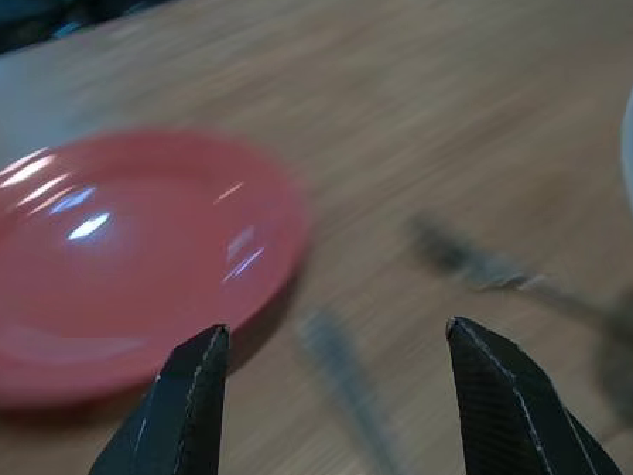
Pixel 598,389 lies at roughly 9.1 inches from the camera.
The distance from the camera to pixel 458,116 exceeds that to pixel 392,438 by 7.1 inches.
Along the camera's viewing axis, pixel 523,259 is 11.3 inches out.
The photo places pixel 344,127 at a depth of 15.8 inches.
Pixel 202,103 is at a depth of 17.5 inches.
Measured in 3D, the distance from pixel 598,389 to pixel 458,116 is 8.6 inches.
